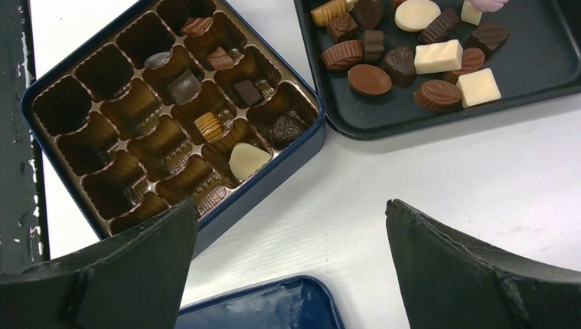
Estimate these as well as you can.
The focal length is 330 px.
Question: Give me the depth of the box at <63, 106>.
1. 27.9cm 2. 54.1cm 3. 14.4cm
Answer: 1

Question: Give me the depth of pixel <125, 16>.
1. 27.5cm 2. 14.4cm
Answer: 1

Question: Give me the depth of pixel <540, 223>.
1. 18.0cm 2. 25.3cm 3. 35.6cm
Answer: 2

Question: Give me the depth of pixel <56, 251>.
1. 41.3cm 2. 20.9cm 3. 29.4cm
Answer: 3

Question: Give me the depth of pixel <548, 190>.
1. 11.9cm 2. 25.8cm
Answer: 2

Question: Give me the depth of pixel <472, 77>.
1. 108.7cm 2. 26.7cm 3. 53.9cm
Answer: 2

